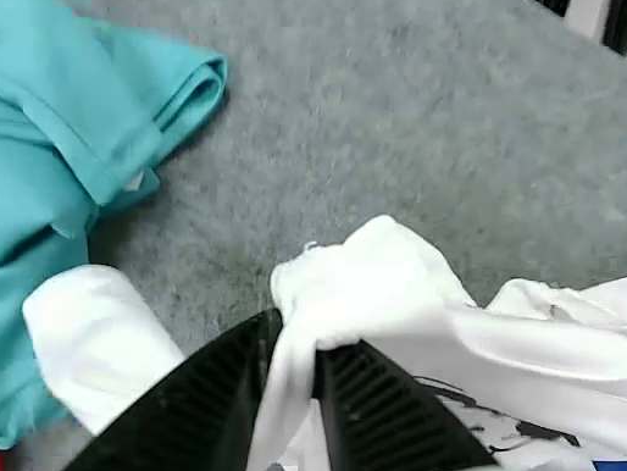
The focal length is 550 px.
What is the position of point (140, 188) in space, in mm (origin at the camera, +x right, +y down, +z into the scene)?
(-85, -23, 273)

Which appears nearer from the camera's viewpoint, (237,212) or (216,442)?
(216,442)

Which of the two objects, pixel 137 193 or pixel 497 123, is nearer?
pixel 137 193

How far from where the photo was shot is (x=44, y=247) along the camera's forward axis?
0.226 metres

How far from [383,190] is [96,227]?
0.160 m

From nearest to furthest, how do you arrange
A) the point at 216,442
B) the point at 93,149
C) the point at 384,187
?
1. the point at 216,442
2. the point at 93,149
3. the point at 384,187

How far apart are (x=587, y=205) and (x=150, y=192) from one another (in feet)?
0.891

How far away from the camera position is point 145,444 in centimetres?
8.7

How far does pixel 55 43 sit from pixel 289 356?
18.6 centimetres

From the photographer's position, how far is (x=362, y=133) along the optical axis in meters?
0.330

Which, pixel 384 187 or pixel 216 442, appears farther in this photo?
pixel 384 187

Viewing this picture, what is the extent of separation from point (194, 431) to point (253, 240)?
21.6 cm

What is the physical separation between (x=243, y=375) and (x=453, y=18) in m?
0.314

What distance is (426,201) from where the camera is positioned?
0.334 metres

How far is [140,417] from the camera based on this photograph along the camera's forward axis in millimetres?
93

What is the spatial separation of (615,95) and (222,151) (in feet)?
0.881

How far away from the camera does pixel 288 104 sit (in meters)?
0.321

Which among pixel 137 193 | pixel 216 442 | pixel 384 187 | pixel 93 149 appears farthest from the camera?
pixel 384 187

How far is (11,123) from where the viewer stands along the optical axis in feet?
0.712

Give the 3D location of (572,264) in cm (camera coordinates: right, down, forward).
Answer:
(16.3, 1.8, 35.2)

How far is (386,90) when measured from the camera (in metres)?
0.337

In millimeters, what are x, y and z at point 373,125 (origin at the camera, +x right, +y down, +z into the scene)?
(36, -66, 332)

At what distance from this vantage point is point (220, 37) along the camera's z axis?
316 mm
